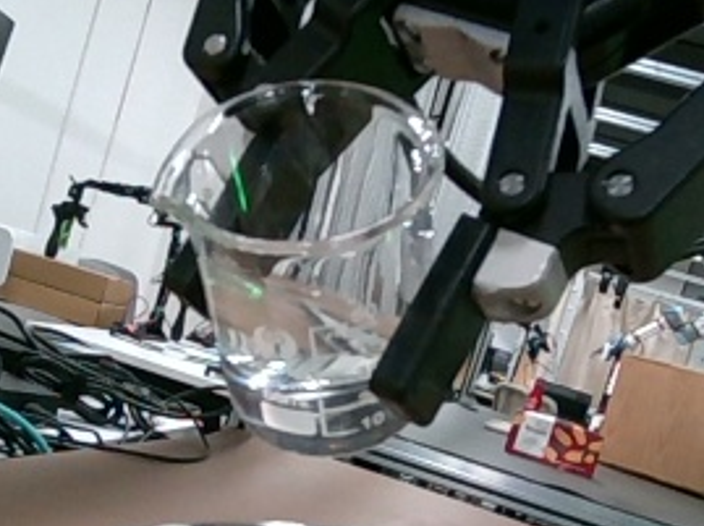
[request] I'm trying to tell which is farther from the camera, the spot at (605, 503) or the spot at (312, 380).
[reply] The spot at (605, 503).
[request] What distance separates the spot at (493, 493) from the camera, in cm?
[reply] 176.0 centimetres.
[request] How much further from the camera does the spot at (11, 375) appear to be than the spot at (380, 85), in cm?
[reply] 83.3 centimetres.
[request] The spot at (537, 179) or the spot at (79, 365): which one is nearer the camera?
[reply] The spot at (537, 179).
